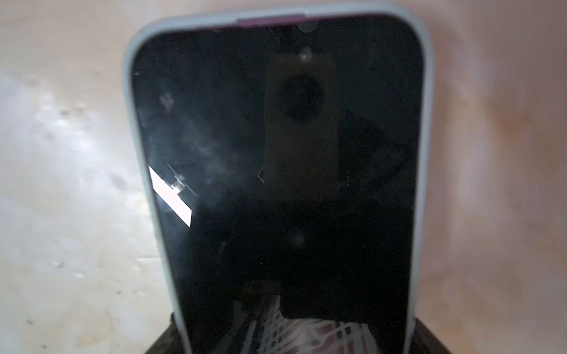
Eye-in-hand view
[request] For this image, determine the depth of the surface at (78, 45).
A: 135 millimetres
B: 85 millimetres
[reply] B
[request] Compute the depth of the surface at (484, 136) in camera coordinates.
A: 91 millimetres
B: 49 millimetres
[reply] A
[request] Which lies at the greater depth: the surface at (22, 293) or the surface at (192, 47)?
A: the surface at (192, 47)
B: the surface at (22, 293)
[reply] B
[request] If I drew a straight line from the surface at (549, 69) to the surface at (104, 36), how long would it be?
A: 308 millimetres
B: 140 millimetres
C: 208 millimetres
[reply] B
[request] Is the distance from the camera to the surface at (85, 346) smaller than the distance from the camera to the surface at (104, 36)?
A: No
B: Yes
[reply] A
